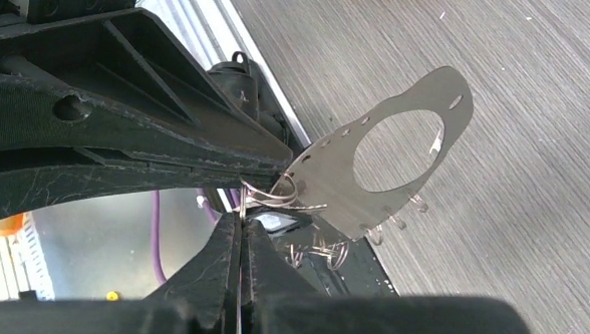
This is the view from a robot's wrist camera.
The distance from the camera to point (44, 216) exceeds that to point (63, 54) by 52.4 cm.
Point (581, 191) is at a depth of 35.7 cm.
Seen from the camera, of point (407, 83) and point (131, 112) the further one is point (407, 83).
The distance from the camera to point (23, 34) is 10.7 cm.
